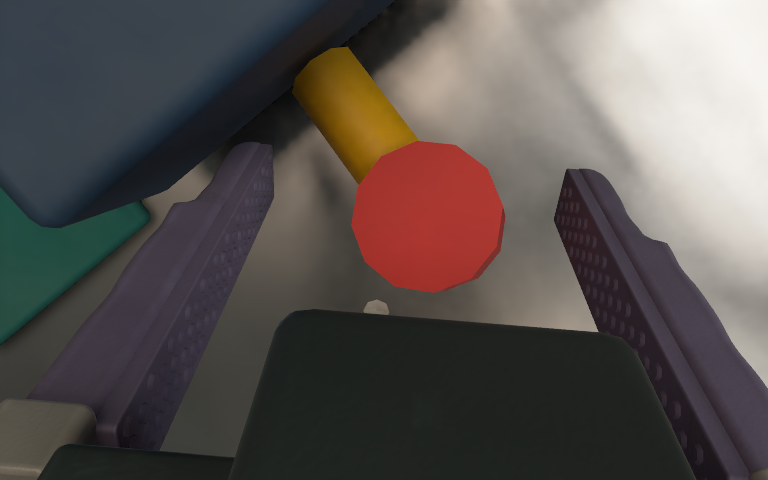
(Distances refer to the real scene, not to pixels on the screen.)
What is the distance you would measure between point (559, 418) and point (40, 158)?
4.83 inches

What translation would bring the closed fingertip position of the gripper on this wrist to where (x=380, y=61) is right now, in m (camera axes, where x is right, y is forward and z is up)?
(-0.010, 0.053, 0.051)

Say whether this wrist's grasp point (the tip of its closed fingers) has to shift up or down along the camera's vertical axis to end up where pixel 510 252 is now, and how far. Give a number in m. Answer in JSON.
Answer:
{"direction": "down", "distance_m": 0.021}

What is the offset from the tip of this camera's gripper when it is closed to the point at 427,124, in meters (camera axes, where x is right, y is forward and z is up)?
(0.007, 0.058, 0.028)

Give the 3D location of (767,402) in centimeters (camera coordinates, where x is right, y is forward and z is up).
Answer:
(5.8, 8.9, -2.5)

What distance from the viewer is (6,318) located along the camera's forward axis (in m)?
0.236

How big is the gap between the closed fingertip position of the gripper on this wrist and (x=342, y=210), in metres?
0.070

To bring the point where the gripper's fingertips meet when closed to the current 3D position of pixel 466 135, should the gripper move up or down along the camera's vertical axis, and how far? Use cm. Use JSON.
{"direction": "up", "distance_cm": 2.4}

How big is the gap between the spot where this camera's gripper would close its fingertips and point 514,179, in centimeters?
7.5

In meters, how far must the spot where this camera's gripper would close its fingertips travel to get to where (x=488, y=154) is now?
0.069

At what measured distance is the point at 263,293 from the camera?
24.1cm

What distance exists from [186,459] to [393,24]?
18.8 centimetres

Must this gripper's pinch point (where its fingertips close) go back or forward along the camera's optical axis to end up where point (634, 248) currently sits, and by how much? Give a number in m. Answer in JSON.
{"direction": "back", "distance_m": 0.042}

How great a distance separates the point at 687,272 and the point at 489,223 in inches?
5.58

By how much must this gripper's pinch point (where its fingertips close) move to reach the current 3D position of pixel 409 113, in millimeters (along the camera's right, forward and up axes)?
(1, 57, 32)

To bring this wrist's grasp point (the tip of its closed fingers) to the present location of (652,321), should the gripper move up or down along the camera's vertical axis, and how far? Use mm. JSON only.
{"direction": "down", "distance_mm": 31}

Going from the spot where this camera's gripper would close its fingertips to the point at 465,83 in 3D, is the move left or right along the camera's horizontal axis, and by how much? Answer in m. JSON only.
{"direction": "right", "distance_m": 0.021}

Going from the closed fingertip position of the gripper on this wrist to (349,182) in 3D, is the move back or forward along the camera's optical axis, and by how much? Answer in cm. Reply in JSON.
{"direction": "forward", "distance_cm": 6.3}

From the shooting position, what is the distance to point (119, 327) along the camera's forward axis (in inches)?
3.69

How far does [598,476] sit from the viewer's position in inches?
1.50
